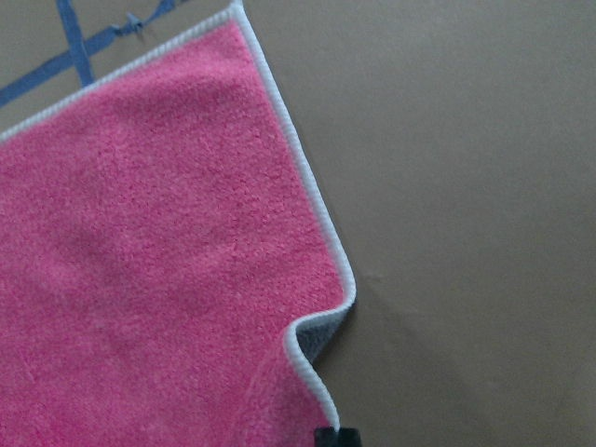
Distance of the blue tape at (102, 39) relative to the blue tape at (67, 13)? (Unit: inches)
Estimated: 1.2 in.

